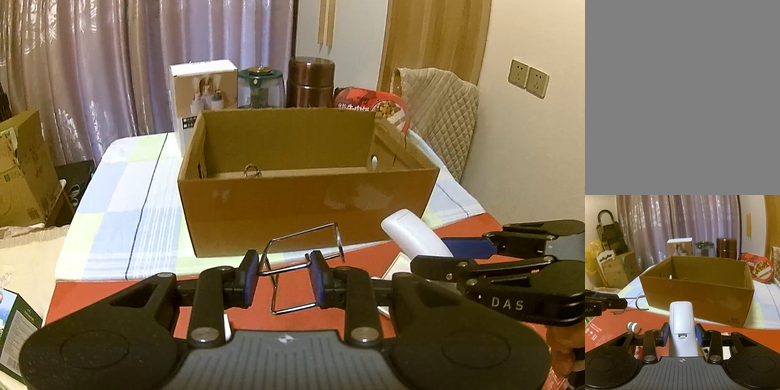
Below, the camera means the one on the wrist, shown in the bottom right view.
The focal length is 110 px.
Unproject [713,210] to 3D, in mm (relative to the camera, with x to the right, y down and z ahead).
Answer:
(376, -1000, 1052)

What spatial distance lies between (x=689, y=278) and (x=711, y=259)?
142mm

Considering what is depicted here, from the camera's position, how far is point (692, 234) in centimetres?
134.7

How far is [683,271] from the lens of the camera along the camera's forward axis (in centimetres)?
51.2

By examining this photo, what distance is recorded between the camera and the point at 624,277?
112.6 centimetres

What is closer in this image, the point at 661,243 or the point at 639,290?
the point at 639,290

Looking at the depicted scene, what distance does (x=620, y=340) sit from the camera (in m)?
0.074

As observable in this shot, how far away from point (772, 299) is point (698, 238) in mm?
1266

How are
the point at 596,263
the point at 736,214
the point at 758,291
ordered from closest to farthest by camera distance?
the point at 758,291 < the point at 736,214 < the point at 596,263

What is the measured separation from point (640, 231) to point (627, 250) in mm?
470

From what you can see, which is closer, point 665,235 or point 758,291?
point 758,291

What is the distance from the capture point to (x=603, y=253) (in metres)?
1.173

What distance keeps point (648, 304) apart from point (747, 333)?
0.351m

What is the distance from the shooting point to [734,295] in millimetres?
239

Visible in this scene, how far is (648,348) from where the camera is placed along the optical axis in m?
0.065

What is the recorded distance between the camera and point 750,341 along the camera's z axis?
0.225ft

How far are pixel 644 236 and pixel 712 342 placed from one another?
1.809m

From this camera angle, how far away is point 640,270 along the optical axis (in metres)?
1.914

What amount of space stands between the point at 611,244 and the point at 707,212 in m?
1.516

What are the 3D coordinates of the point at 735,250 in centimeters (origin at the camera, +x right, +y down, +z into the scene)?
(26.6, -21.4, 49.0)

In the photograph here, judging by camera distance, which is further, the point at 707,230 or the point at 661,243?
the point at 661,243

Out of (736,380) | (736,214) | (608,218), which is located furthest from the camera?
(608,218)

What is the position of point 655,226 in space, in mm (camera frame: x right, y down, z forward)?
(-390, -955, 1397)
